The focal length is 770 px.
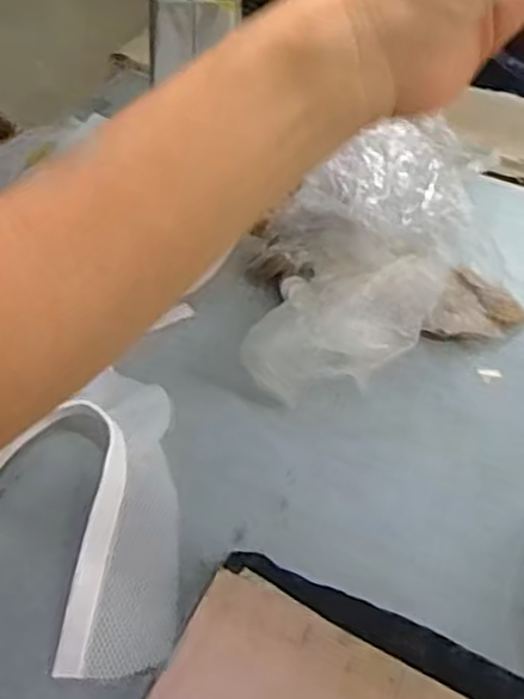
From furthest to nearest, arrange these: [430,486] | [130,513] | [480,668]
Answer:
[430,486] → [130,513] → [480,668]

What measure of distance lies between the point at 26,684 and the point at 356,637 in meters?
0.235

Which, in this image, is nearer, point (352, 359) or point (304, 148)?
point (304, 148)

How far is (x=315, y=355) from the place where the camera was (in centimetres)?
66.5

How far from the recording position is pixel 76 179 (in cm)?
23.0

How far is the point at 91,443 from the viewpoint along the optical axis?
0.681 m

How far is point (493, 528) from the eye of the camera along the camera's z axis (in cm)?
66.7

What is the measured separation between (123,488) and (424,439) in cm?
28.6

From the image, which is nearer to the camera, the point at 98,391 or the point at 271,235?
the point at 98,391

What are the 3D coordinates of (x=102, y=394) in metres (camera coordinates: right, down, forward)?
(-0.148, 0.041, 0.708)

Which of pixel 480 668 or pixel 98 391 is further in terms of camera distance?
pixel 98 391

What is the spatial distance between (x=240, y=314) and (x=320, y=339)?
0.183 metres

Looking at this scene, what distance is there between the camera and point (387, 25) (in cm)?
22.1

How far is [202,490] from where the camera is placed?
0.673 metres

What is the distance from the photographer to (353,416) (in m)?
0.744

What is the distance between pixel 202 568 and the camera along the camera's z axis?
61.2 cm

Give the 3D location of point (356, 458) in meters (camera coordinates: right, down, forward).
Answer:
(0.085, 0.098, 0.712)

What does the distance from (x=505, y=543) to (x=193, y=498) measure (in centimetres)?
26.2

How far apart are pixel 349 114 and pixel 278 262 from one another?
1.955 ft

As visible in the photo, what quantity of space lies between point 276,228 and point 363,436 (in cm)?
26.2

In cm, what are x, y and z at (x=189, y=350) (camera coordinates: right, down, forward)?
(-7.6, 0.1, 80.0)

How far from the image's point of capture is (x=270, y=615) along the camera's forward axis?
1.810 feet

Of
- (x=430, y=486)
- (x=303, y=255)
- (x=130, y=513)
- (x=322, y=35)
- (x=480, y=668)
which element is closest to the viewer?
(x=322, y=35)
